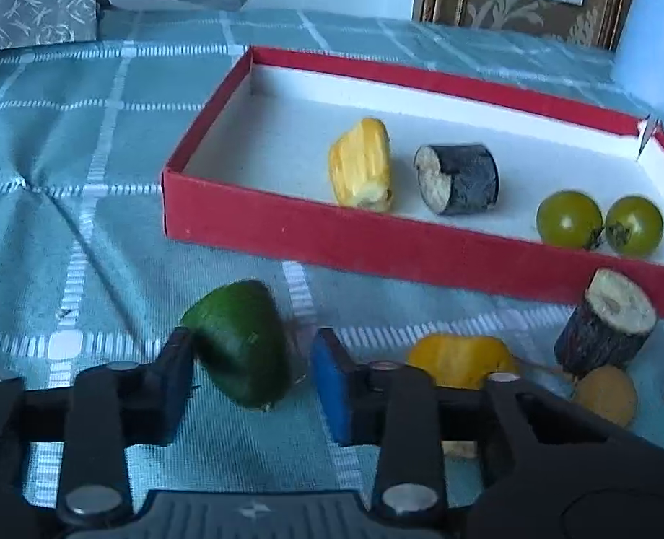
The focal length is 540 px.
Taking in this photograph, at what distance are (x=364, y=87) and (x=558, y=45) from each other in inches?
17.61

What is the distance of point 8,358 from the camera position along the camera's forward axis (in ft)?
0.536

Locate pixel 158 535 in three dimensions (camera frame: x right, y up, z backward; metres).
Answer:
(-0.019, -0.031, -0.055)

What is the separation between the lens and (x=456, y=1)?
689 millimetres

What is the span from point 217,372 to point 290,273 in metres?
0.083

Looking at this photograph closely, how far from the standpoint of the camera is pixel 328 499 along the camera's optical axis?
65 millimetres

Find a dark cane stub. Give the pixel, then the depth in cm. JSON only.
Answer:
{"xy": [458, 179], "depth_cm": 25.1}

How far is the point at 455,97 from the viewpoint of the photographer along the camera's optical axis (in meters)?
0.363

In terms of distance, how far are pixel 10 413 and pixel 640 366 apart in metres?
0.237

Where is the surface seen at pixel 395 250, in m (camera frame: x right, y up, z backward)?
(0.026, 0.008, -0.219)

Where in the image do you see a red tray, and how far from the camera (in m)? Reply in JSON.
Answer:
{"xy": [440, 251], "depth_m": 0.217}

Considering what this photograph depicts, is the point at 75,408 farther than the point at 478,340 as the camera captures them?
No

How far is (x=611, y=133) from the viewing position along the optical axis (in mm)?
369

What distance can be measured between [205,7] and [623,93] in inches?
19.72

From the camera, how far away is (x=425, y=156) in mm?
262

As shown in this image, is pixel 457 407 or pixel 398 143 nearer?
pixel 457 407

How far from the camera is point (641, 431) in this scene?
0.184m

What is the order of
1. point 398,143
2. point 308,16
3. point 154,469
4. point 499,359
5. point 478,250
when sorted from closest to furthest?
1. point 154,469
2. point 499,359
3. point 478,250
4. point 398,143
5. point 308,16

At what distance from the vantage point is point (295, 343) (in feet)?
0.649
